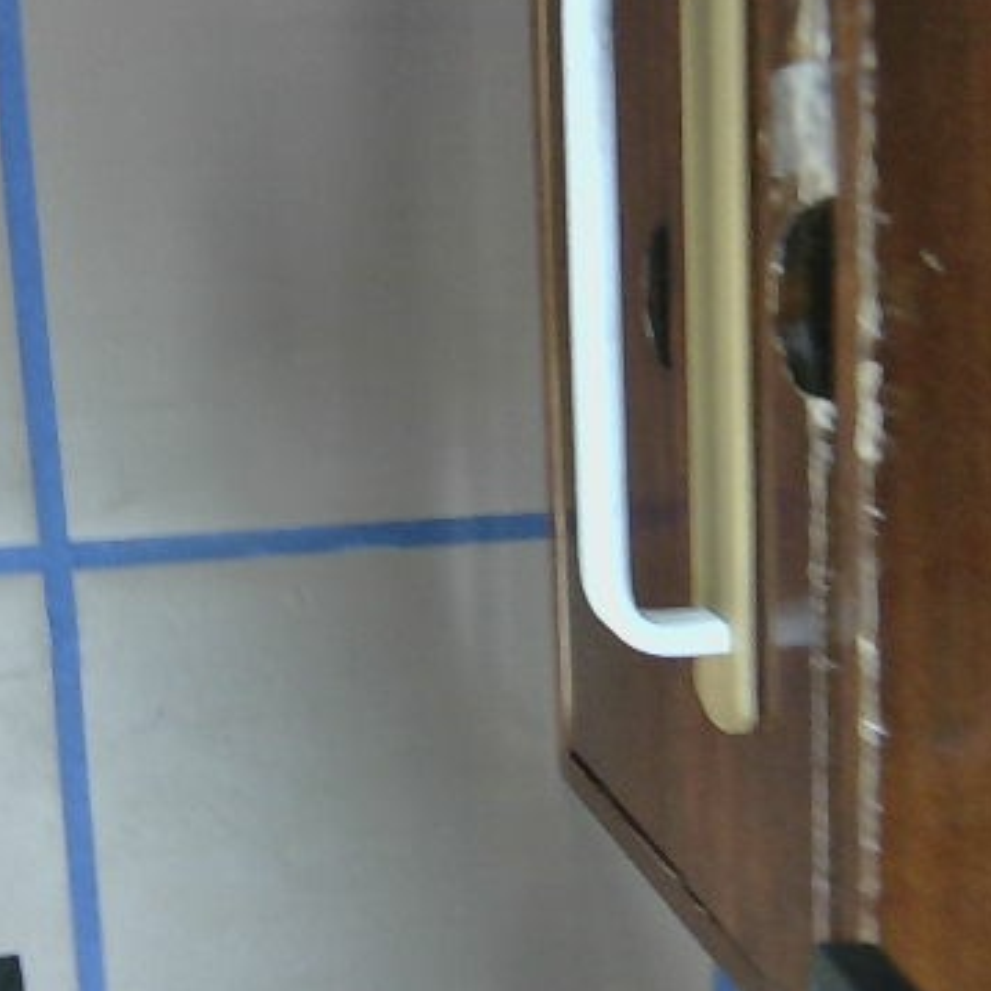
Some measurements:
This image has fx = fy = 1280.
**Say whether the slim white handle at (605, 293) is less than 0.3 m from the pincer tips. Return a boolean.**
true

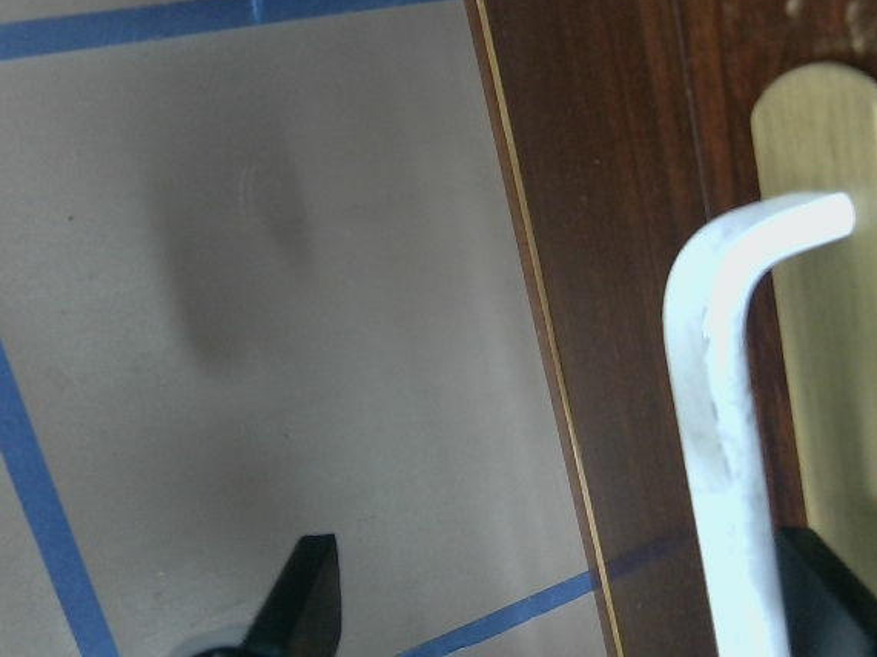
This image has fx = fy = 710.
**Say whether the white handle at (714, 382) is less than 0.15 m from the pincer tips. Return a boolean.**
true

